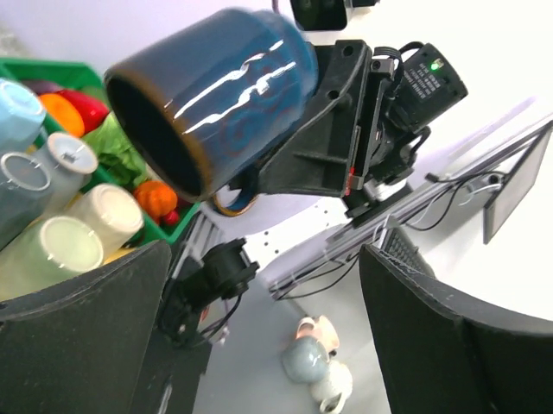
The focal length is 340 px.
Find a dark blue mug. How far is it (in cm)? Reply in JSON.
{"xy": [210, 97], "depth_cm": 11.7}
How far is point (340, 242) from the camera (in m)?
0.839
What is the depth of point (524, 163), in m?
0.640
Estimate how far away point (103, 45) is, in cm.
69.6
